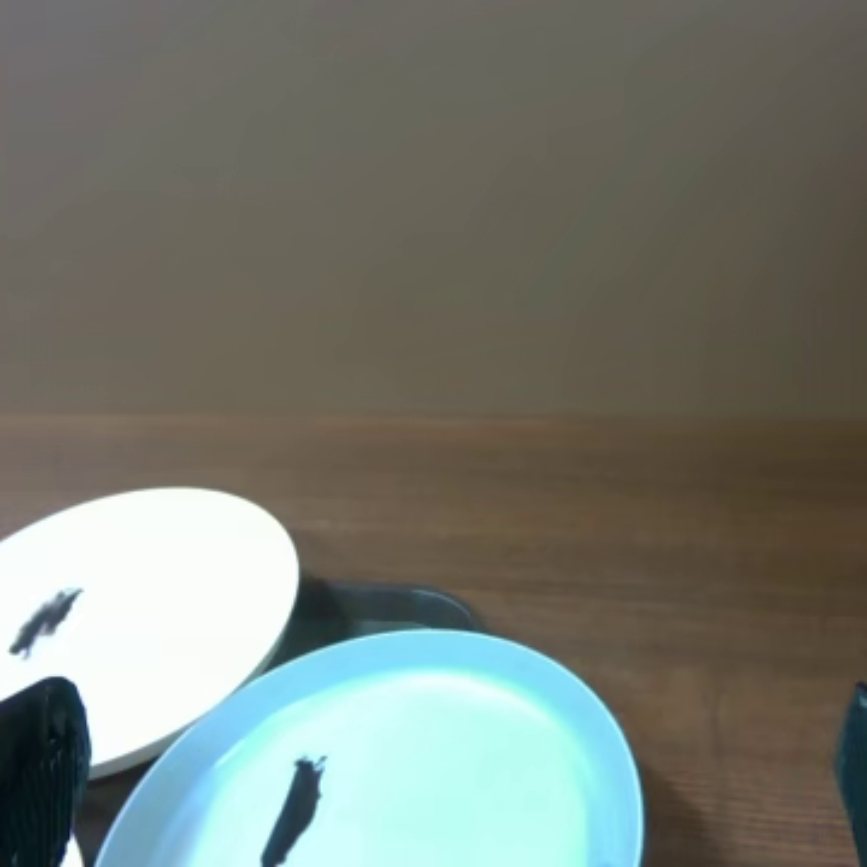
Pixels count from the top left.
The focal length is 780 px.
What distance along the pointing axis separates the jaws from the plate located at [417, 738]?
16.2 cm or so.

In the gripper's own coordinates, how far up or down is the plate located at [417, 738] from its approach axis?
The gripper should go 17.2 cm down.

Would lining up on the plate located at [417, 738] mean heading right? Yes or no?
no

